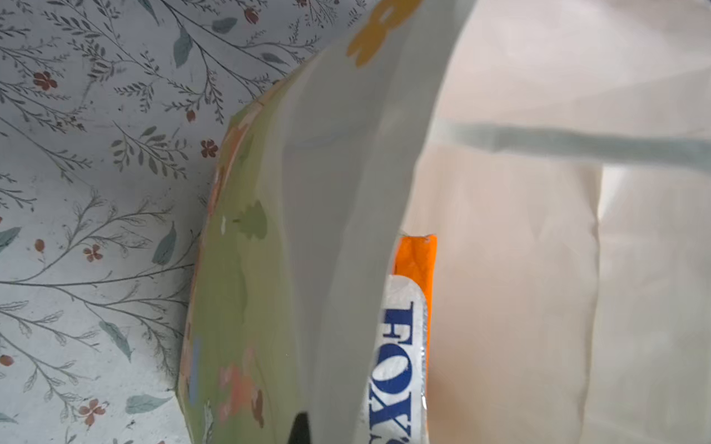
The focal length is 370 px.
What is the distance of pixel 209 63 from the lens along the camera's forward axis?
0.341m

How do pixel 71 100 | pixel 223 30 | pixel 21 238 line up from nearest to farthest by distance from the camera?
pixel 21 238, pixel 71 100, pixel 223 30

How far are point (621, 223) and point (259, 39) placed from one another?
0.342 meters

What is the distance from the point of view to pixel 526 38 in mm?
118

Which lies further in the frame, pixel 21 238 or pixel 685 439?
pixel 21 238

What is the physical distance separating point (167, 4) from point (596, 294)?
1.298ft

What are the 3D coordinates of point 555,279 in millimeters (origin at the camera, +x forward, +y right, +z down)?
(236, 116, 32)

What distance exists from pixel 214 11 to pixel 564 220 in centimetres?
34.5

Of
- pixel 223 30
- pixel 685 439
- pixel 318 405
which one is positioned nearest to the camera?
pixel 318 405

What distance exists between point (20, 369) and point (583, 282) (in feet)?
1.162

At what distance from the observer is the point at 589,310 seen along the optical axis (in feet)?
0.767

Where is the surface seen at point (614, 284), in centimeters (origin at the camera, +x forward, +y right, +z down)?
(22.8, 14.3, 3.3)

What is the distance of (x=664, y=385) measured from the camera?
0.216m

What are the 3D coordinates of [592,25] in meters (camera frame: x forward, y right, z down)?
(0.114, 0.066, -0.052)

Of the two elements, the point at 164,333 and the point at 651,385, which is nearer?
the point at 651,385

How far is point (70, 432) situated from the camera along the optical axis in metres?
0.231

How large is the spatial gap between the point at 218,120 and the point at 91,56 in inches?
4.28

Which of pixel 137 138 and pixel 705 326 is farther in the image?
pixel 137 138

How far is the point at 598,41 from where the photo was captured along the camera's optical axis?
0.122 metres

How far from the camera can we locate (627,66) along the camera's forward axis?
0.140 metres

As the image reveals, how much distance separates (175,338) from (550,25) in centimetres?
29.4

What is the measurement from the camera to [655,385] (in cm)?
21.8

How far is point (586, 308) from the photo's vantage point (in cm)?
23.4
